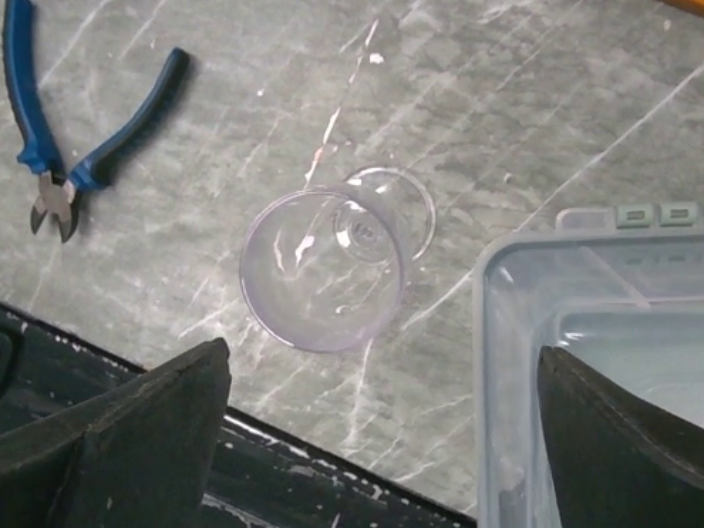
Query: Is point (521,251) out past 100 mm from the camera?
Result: Yep.
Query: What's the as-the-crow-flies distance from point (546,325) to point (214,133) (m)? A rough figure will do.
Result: ~0.25 m.
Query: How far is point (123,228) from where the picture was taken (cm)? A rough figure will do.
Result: ~43 cm.
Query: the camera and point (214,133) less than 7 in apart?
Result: Nope.
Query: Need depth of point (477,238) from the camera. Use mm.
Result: ~398 mm.
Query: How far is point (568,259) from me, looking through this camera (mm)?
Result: ~279 mm.
